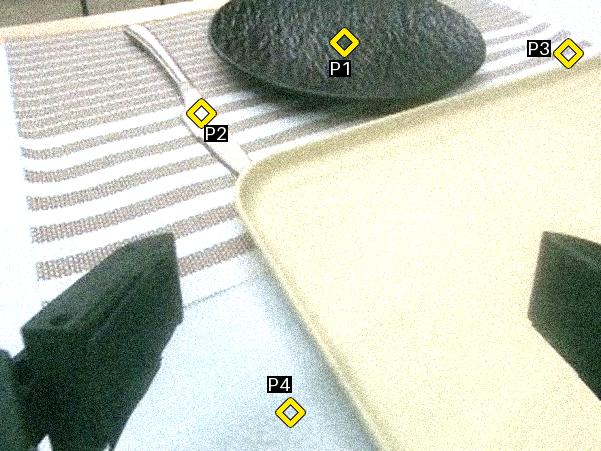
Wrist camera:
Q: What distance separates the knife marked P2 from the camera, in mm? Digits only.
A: 262
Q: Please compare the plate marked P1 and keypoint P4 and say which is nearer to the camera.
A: keypoint P4
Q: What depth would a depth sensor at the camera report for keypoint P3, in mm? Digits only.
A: 350
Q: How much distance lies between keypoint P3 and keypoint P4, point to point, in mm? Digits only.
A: 385
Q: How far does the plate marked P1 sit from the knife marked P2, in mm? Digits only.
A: 140
